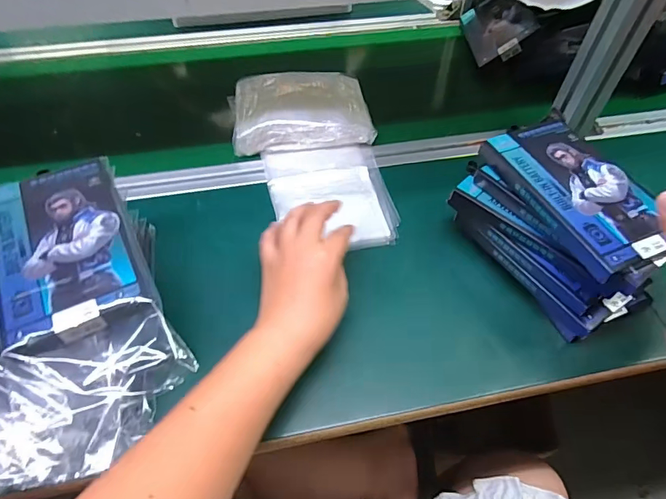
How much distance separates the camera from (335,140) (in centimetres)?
54.1

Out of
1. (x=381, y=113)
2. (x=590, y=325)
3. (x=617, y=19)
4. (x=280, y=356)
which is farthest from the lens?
(x=381, y=113)

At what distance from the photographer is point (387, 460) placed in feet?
1.955

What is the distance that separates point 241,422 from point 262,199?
26.9 cm

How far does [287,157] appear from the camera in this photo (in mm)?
540

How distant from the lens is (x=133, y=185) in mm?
445

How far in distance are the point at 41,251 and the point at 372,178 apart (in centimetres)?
34.4

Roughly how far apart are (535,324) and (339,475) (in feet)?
1.102

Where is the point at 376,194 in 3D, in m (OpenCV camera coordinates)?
(0.051, -0.065, 0.500)

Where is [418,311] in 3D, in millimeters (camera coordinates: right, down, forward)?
(94, 68, 465)

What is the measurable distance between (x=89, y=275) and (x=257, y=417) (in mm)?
161

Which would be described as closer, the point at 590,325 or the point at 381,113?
the point at 590,325

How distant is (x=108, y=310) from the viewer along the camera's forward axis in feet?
0.976

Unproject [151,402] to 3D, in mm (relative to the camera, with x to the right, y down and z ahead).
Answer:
(-148, 125, 346)

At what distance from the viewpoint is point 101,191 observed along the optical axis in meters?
0.361

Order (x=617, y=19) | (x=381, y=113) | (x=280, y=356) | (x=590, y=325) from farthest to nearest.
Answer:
(x=381, y=113) → (x=617, y=19) → (x=590, y=325) → (x=280, y=356)

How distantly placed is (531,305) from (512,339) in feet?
0.131

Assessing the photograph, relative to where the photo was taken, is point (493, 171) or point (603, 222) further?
point (493, 171)

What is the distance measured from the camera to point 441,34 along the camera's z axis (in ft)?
2.581

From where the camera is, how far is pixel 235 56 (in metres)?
0.869

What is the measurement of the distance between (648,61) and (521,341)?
1.566 feet

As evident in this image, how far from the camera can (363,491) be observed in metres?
0.576

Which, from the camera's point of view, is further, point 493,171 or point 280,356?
point 493,171
